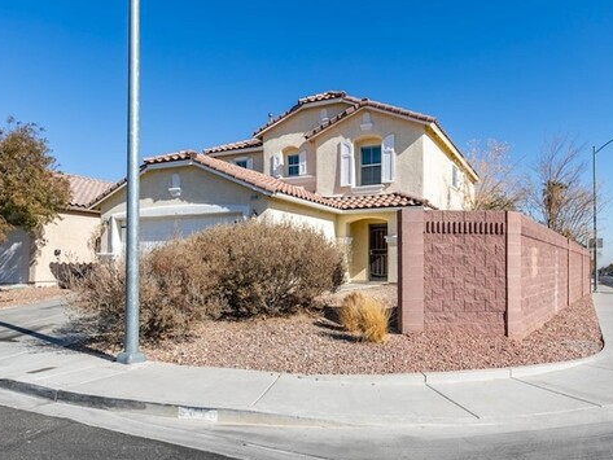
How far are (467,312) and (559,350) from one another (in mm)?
1746

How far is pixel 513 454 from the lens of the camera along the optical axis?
5.39 m

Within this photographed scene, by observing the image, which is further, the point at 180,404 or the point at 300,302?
the point at 300,302

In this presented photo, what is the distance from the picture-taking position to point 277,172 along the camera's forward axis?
24.7 metres

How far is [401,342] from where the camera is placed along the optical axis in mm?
9680

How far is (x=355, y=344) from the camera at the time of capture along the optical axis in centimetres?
960

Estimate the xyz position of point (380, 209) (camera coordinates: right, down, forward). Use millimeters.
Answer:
(2689, -768, 19836)

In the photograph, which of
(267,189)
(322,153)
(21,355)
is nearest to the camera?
(21,355)

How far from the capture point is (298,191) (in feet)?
62.5

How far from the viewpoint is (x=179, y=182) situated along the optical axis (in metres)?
17.9

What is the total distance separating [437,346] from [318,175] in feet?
47.1

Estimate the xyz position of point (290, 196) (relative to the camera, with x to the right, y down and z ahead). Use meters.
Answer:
(-0.50, -1.08, 17.17)

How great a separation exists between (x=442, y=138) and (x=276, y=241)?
44.9ft

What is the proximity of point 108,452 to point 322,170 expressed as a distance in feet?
61.5

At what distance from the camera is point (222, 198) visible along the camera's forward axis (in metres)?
17.2

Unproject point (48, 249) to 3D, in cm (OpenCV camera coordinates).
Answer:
(-1024, 77, 2105)

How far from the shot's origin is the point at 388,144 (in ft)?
71.7

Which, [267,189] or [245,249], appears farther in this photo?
[267,189]

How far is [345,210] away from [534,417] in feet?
47.0

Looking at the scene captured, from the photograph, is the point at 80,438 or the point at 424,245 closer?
the point at 80,438

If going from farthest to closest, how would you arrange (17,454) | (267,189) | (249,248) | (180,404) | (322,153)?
(322,153), (267,189), (249,248), (180,404), (17,454)

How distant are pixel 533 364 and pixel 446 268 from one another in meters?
2.33

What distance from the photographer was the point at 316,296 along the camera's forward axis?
1211 centimetres
